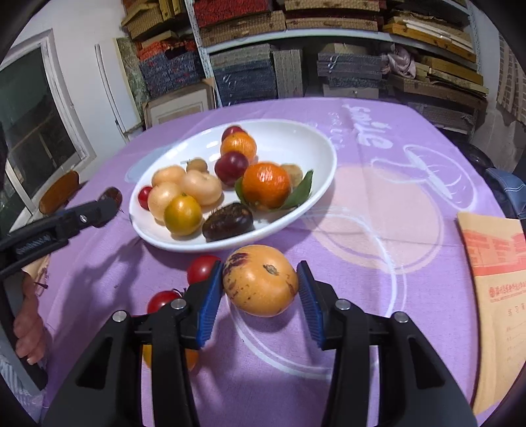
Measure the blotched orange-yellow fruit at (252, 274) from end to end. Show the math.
True size: about 4.3 cm
Endpoints: (230, 254), (288, 306)
Size in pixels = sqrt((288 - 230)^2 + (306 - 254)^2) = 78 px
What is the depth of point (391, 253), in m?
0.15
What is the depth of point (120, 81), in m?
1.00
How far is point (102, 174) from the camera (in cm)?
45.3
